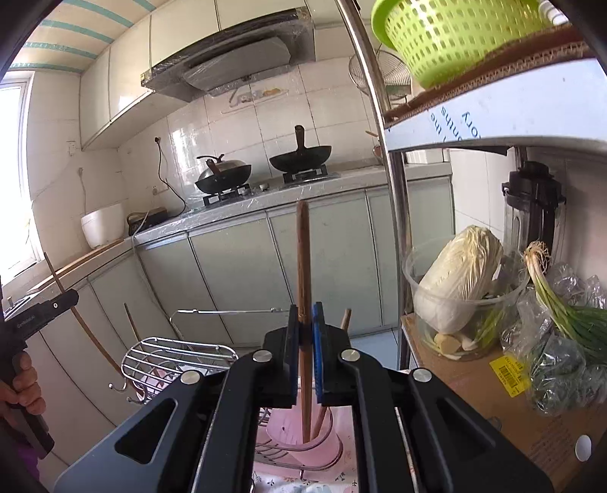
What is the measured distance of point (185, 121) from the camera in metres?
1.28

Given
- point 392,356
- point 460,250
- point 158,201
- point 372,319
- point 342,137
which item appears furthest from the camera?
point 158,201

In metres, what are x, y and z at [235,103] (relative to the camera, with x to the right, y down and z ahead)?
(-0.443, -0.935, 1.233)

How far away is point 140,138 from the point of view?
1.32m

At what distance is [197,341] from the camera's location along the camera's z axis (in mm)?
1204

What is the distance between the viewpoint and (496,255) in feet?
1.02

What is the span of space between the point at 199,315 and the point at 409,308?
1049mm

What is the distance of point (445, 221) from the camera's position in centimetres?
85.1

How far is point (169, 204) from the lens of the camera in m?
1.49

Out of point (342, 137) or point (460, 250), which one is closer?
point (460, 250)

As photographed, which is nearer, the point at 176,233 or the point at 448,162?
the point at 448,162

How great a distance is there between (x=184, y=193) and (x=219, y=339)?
3.316 ft

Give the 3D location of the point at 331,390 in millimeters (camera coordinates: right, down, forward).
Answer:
(9, 46, 67)

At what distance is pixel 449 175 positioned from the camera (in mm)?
784

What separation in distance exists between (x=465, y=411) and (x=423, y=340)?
0.39m

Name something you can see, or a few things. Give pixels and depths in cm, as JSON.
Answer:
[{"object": "pale Chinese cabbage", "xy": [459, 273], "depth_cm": 30.9}, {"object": "darker brown wooden stick", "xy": [304, 273], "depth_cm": 11.2}]

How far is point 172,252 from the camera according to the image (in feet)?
3.28

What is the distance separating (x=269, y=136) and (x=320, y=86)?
454 mm
